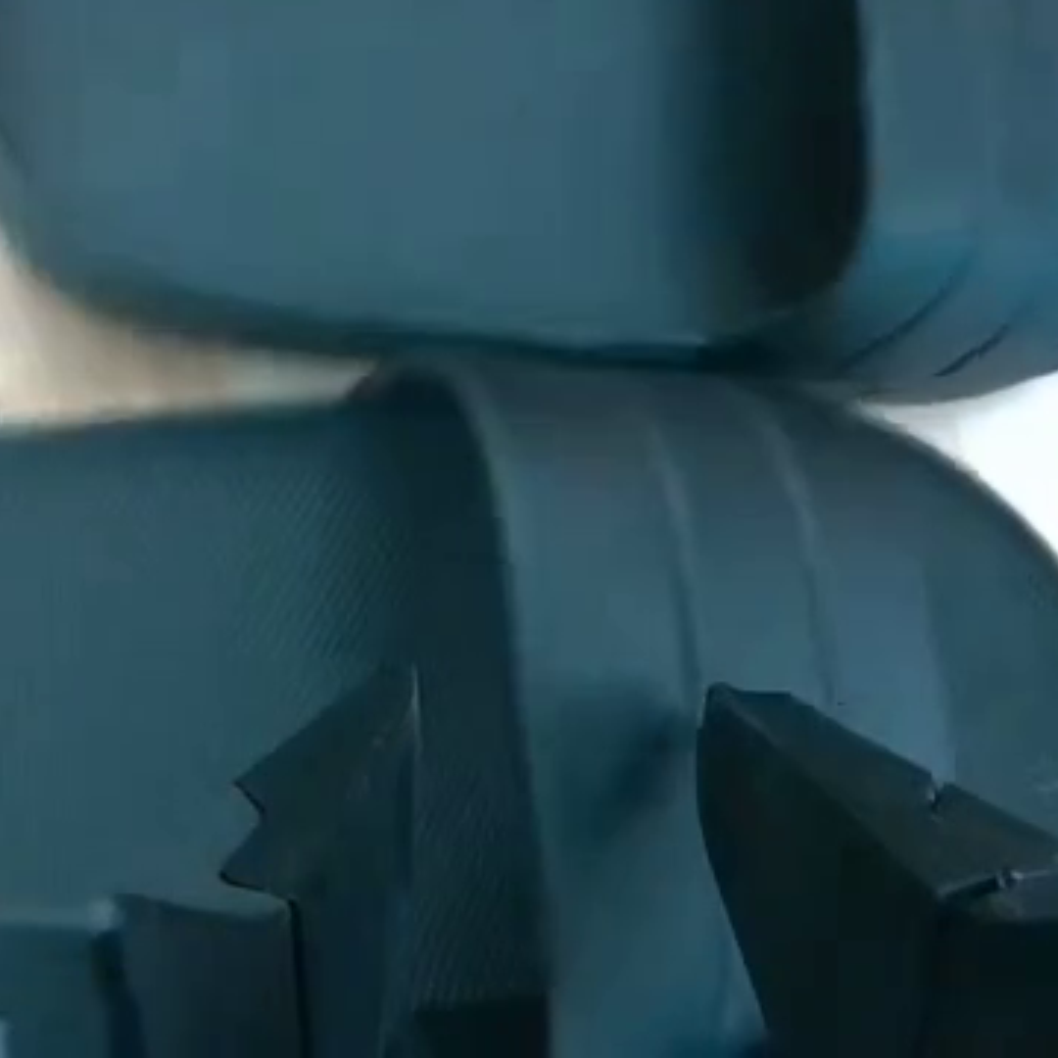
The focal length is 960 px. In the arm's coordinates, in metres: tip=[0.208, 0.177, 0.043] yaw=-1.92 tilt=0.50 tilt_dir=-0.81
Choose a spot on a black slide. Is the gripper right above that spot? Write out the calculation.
Black slide: pixel (407, 621)
Where the gripper would land: (556, 697)
Error right in the image: about -0.014 m
Error up in the image: about 0.009 m
Image right, in the arm's axes = (cos(yaw), sin(yaw)) = (cos(-1.92), sin(-1.92)) = (-0.342, -0.940)
Image up, in the arm's axes = (-sin(yaw), cos(yaw)) = (0.940, -0.342)
Move = error right * image right + error up * image up = -0.014 * (-0.342, -0.940) + 0.009 * (0.940, -0.342) = (0.013, 0.010) m
Target = tip + move = (0.208, 0.177) + (0.013, 0.010) = (0.221, 0.187) m
Distance to move = sqrt(0.013^2 + 0.010^2) = 0.016 m
Lined up (within 0.02 m)? 0.016 < 0.02, so yes
